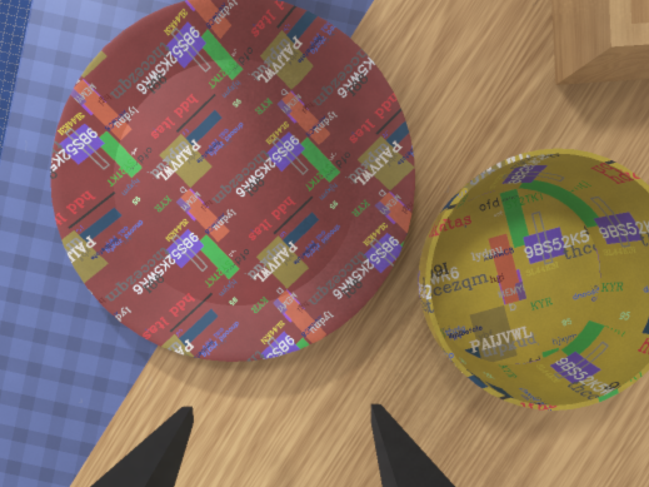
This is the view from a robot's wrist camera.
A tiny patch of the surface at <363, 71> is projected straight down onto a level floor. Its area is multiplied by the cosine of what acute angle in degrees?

21

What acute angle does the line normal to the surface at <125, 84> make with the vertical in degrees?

21

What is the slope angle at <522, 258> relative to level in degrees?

0

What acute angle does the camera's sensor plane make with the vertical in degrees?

87

